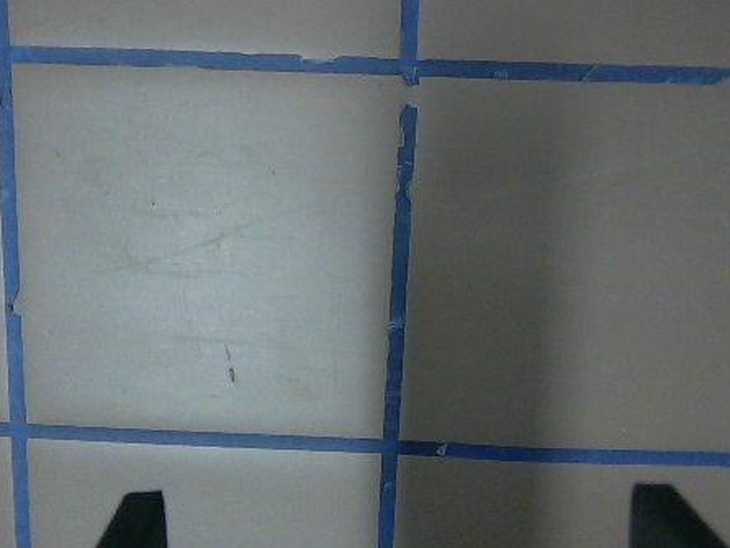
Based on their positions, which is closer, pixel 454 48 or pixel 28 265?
pixel 454 48

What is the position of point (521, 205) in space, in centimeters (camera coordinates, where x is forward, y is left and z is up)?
(45.7, -9.3, 4.1)

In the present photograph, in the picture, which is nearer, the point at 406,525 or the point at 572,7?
the point at 572,7

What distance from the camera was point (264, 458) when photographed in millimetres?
497

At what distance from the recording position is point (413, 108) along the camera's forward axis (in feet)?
1.449

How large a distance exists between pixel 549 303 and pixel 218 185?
21.4 cm

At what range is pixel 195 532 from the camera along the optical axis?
1.672 feet

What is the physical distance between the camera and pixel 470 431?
49.3 cm

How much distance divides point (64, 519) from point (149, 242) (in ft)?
0.656

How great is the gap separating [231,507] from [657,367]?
11.28 inches

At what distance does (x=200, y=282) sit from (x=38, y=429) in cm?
14.8

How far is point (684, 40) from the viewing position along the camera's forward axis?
0.434 metres

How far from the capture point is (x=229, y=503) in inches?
19.85

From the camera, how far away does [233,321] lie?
47.3cm

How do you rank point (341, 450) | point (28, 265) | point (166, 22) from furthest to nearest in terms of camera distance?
point (341, 450)
point (28, 265)
point (166, 22)

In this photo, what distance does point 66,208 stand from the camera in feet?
1.489

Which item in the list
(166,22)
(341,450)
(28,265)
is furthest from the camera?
(341,450)

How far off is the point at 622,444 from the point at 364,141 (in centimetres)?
25.3

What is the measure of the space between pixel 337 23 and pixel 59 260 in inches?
8.76

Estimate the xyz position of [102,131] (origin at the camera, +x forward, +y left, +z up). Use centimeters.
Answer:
(44.2, 15.6, 8.5)

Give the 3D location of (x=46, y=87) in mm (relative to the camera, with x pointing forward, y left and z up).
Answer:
(436, 188, 110)

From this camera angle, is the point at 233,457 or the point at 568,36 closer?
the point at 568,36

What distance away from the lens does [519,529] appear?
51.1 cm
